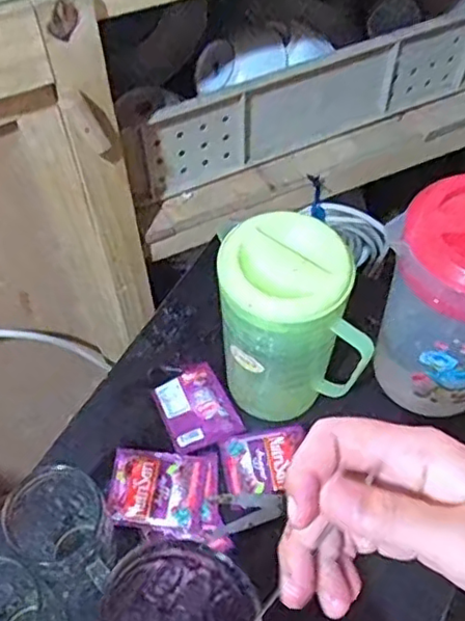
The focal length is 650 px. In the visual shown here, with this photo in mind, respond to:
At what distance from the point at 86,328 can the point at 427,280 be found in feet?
1.864

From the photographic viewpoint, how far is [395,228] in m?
0.523

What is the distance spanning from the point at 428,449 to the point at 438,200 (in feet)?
1.036

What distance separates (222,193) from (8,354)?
380 mm

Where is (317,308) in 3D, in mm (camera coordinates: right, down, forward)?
(66, -1, 506)

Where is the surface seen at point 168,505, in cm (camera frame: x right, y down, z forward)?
(-5.9, 18.0, 59.2)

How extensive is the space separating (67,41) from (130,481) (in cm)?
40.9

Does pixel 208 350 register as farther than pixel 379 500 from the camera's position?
Yes

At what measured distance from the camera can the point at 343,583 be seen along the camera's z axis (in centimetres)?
26.0

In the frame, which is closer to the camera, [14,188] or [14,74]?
[14,74]

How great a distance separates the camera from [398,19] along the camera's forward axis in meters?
1.050

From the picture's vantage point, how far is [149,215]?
863 mm

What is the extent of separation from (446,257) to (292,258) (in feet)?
0.390

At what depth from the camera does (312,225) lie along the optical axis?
0.540 m

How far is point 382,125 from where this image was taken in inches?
37.51

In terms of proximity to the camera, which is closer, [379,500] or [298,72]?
[379,500]

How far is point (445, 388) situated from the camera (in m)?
0.593

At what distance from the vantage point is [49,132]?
685 millimetres

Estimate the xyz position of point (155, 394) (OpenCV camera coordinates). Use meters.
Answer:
(-0.081, 0.087, 0.671)

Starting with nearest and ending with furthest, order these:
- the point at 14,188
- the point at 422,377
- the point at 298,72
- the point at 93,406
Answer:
the point at 422,377, the point at 93,406, the point at 14,188, the point at 298,72

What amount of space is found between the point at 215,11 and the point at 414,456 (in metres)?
0.763

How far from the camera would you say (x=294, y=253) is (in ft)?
1.729

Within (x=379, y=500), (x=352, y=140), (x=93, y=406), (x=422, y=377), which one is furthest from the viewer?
(x=352, y=140)
